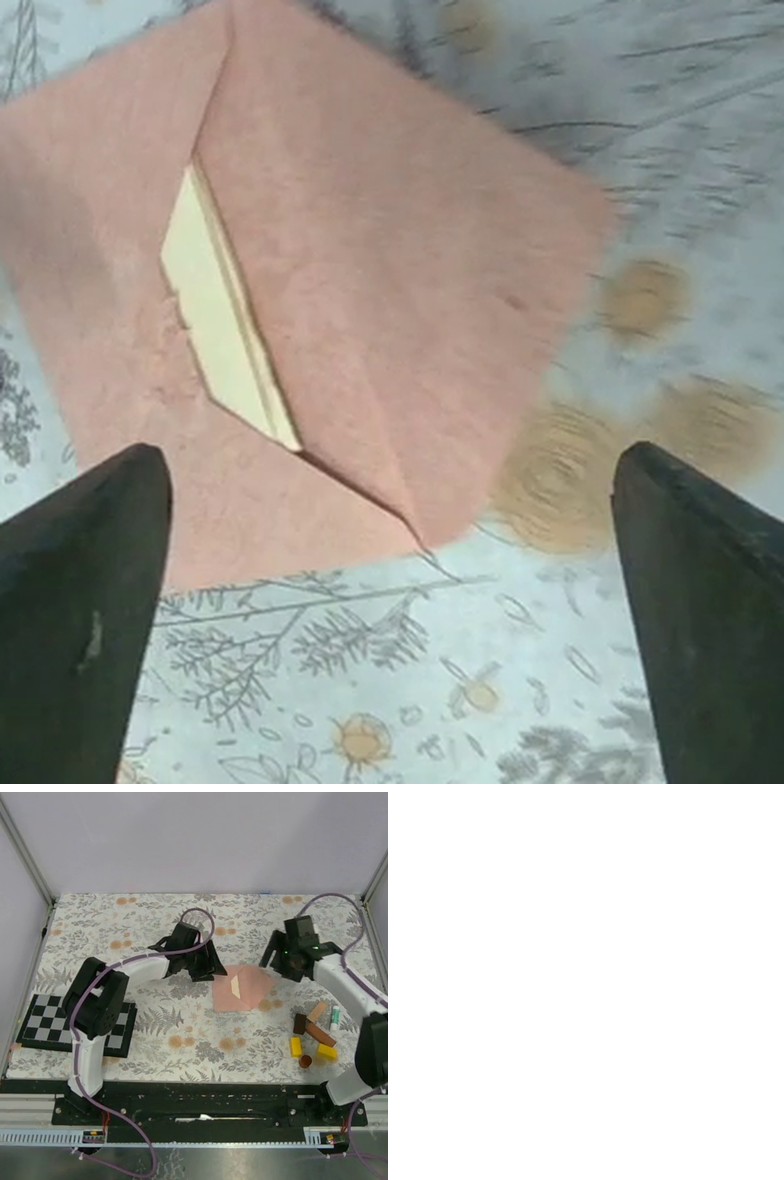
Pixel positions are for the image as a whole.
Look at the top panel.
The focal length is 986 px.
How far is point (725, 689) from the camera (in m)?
0.101
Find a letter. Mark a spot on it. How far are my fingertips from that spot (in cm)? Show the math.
Where the fingertips would meet: pixel (390, 466), depth ≈ 14.9 cm
Letter: pixel (230, 312), depth ≈ 28.6 cm
Forward = object depth - fingertip depth = 28.6 - 14.9 = 13.7 cm
Right of the fingertips ≈ -4.7 cm
Down from the fingertips ≈ -2.8 cm
Distance = √(forward² + right² + down²) = √(13.7² + (-4.7)² + (-2.8)²) = 14.8 cm
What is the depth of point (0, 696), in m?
0.088
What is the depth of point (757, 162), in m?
0.229
